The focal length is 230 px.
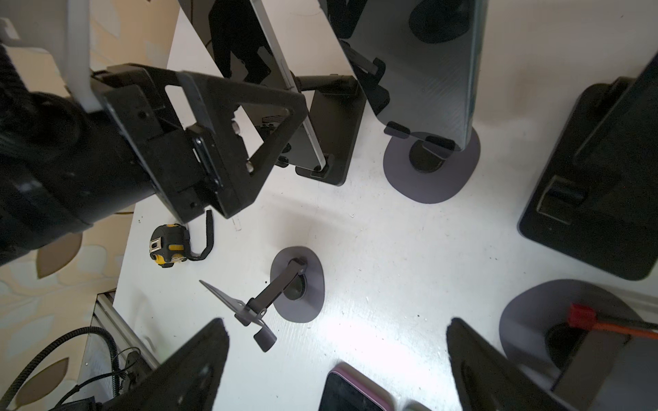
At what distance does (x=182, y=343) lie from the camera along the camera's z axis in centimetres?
37.5

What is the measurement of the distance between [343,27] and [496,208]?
0.174 meters

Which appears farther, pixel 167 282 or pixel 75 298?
pixel 75 298

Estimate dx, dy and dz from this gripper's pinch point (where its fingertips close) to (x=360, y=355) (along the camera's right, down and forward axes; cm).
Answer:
(2.4, 9.7, 13.9)

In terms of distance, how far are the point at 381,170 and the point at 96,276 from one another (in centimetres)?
69.6

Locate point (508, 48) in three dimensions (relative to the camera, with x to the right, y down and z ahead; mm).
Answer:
(149, -123, 201)

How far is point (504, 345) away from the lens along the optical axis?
179 millimetres

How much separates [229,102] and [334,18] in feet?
0.206

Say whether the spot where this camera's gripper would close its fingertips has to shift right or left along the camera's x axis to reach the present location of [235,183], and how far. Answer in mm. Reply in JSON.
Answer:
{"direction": "left", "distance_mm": 53}

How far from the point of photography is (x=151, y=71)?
0.159 metres

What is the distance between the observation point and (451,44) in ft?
0.288

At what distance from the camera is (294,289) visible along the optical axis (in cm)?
27.1

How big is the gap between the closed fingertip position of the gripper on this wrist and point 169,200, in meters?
0.097

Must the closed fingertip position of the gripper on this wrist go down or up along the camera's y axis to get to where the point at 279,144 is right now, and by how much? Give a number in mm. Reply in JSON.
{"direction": "up", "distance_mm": 83}

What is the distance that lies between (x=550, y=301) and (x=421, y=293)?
0.298 ft

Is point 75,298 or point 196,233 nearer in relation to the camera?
point 196,233

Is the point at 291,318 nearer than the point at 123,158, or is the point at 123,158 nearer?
the point at 123,158

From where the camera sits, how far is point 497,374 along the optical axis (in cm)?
6.6

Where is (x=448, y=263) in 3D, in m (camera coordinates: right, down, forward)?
(0.098, 0.054, 0.204)

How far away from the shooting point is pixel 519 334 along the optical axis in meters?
0.175

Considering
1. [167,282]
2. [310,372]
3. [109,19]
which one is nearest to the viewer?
[310,372]

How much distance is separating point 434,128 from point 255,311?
0.706 ft

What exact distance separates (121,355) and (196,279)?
25.5 centimetres

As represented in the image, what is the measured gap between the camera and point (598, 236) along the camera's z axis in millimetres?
157

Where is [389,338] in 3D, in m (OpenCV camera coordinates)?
(0.050, 0.126, 0.221)

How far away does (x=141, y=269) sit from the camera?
464 millimetres

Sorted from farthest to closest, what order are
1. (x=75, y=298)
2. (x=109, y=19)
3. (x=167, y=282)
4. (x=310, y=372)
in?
(x=75, y=298) > (x=109, y=19) > (x=167, y=282) > (x=310, y=372)
